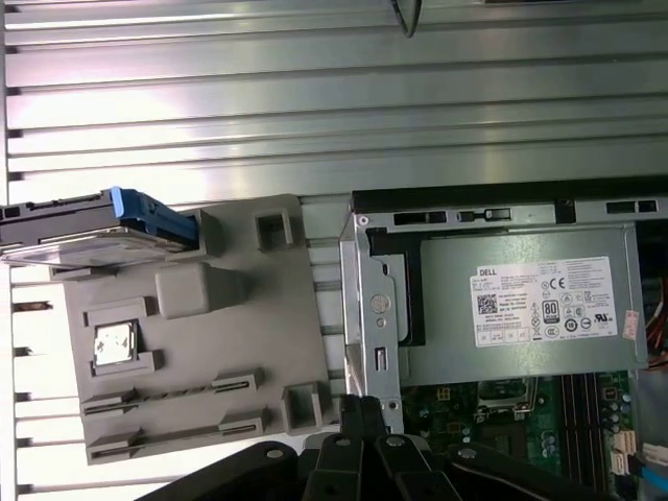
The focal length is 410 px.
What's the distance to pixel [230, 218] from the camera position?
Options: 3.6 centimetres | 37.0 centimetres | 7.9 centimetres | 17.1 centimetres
37.0 centimetres
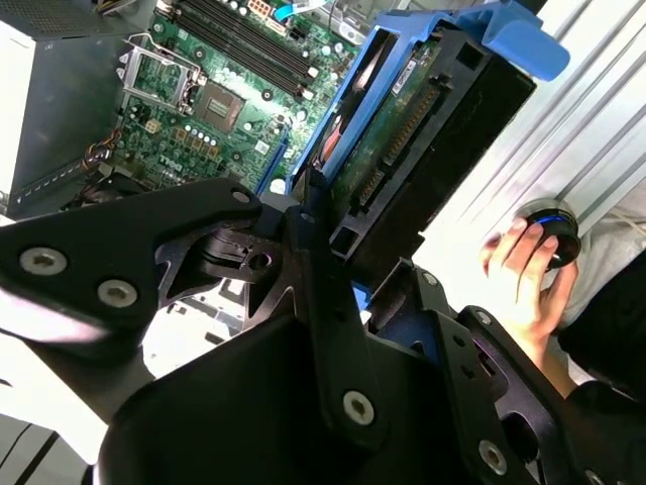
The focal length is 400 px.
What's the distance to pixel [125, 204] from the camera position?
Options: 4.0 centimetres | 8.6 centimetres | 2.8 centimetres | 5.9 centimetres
8.6 centimetres
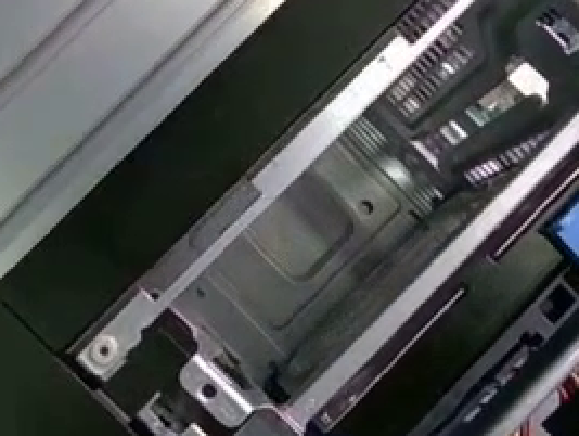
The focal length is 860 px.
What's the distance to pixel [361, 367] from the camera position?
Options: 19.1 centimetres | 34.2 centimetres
19.1 centimetres
